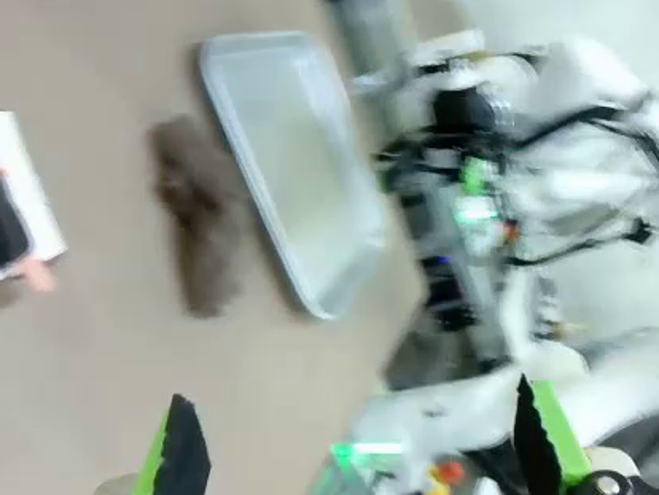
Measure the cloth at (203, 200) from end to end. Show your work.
True span ≈ 18.8 cm
Edges: (182, 117), (229, 299)
Span in the image = √((229 − 182)² + (299 − 117)²) = 188 px
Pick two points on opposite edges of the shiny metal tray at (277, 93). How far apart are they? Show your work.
True span ≈ 36.4 cm
Edges: (252, 35), (359, 283)
Span in the image = √((359 − 252)² + (283 − 35)²) = 270 px
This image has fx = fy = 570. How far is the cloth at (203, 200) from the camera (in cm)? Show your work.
Depth = focal length × true span / span in the image = 570 × 18.8 / 188 = 57.0 cm
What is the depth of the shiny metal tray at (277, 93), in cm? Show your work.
Depth = focal length × true span / span in the image = 570 × 36.4 / 270 = 76.8 cm
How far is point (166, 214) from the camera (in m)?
0.514
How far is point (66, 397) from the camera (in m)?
0.371
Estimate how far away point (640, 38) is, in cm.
308.5
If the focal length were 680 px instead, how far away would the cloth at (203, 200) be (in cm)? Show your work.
Depth = focal length × true span / span in the image = 680 × 18.8 / 188 = 68.0 cm
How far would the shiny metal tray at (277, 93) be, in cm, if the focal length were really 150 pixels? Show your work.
Depth = focal length × true span / span in the image = 150 × 36.4 / 270 = 20.2 cm
